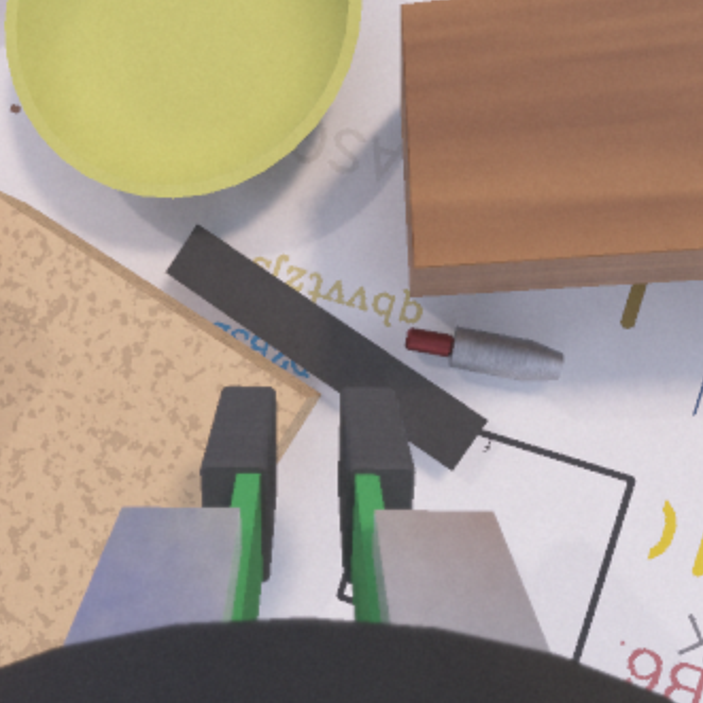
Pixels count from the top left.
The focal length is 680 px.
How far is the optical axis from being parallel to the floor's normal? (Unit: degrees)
4
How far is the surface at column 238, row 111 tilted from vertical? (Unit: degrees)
88
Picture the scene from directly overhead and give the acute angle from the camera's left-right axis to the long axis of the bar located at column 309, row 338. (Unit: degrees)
34
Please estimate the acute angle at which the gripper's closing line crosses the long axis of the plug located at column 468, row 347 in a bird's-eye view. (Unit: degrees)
11
